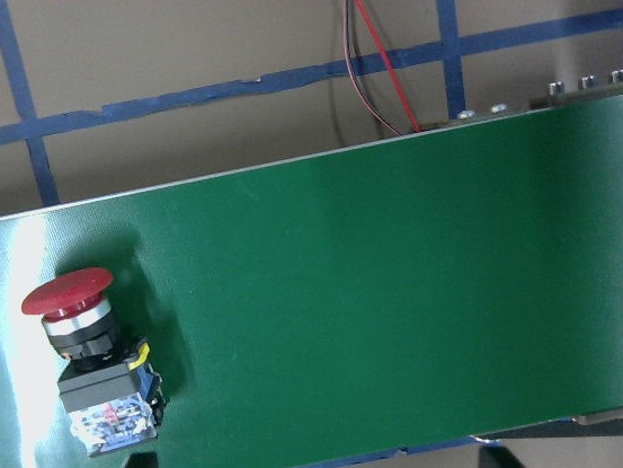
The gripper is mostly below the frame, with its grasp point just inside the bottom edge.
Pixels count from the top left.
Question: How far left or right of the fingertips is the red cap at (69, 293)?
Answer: Roughly 9.7 centimetres to the left.

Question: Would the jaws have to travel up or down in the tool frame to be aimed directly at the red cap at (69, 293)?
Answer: Go up.

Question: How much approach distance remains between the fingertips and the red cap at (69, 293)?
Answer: About 6.0 centimetres, forward only.

